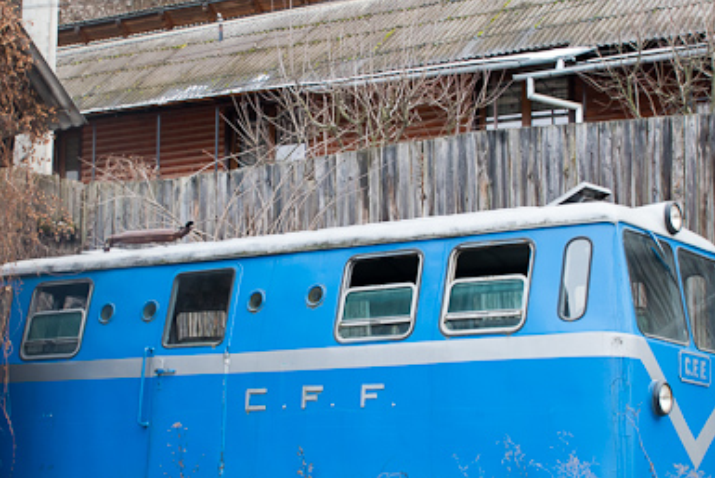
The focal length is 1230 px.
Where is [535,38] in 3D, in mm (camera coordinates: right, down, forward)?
(2527, -2842, 17378)

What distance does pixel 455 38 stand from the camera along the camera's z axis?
18.4 metres

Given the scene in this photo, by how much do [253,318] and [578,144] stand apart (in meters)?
4.41

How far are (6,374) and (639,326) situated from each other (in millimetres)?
5604

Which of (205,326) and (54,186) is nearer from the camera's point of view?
(205,326)

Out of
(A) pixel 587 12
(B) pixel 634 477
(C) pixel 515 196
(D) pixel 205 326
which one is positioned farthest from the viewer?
(A) pixel 587 12

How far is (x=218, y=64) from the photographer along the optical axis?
68.6 feet

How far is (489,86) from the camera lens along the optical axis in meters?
19.0

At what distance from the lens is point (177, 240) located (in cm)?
1146

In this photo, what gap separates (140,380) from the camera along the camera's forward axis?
9932 millimetres

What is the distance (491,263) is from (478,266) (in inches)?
4.0

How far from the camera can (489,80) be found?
62.6 feet

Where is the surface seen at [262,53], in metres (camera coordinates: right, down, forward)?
(-1.59, -3.12, 20.63)

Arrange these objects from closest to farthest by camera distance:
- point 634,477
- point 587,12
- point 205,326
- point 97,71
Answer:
1. point 634,477
2. point 205,326
3. point 587,12
4. point 97,71

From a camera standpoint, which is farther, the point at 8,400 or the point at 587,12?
the point at 587,12

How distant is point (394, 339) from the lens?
8.65m

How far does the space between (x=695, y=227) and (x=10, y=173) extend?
618cm

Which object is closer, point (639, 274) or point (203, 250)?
point (639, 274)

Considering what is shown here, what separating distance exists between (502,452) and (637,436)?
0.88 m

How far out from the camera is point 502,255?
8.41 meters

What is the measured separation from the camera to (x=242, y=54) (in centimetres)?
2092

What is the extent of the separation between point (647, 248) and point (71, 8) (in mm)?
32697

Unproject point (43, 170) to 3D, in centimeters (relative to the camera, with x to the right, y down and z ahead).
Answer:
(-413, -90, 1617)
